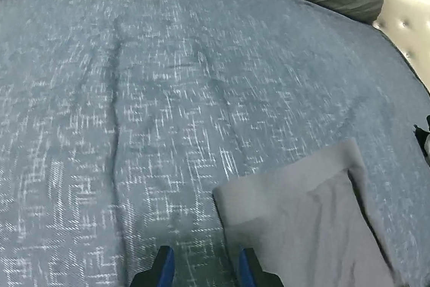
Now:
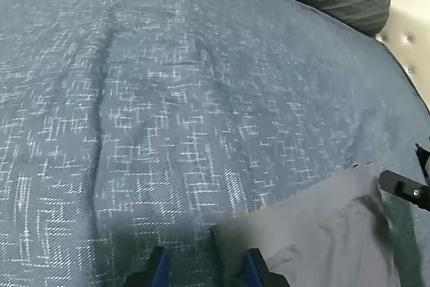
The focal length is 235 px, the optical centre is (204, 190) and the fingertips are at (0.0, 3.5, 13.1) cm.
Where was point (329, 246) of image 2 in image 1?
[317, 212]
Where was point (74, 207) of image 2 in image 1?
[99, 182]
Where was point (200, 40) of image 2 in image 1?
[197, 43]
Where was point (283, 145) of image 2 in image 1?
[272, 128]
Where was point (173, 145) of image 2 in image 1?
[176, 132]
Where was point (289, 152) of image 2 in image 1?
[278, 134]
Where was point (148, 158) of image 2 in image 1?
[156, 143]
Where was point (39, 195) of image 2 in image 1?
[70, 174]
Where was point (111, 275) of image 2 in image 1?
[129, 233]
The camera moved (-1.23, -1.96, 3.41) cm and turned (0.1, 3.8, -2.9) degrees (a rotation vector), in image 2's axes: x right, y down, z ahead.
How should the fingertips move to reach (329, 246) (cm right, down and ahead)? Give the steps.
Match in image 1: (317, 212)
Lens distortion: too large to triangulate
Depth by eye: about 16.2 cm
Right of the camera: about 9.7 cm
Down from the camera: about 4.4 cm
From the fingertips = (right, down, depth) - fingertips = (9.7, 4.4, 16.2) - (0.0, 3.5, 13.1) = (9.7, 0.9, 3.1) cm
Between the fingers? no
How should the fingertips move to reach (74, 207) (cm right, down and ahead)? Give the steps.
Match in image 1: (99, 182)
Lens distortion: too large to triangulate
Depth by eye: about 11.9 cm
Right of the camera: about -7.5 cm
Down from the camera: about 1.0 cm
From the fingertips = (right, down, depth) - fingertips = (-7.5, 1.0, 11.9) - (0.0, 3.5, 13.1) = (-7.5, -2.5, -1.2) cm
Between the fingers? no
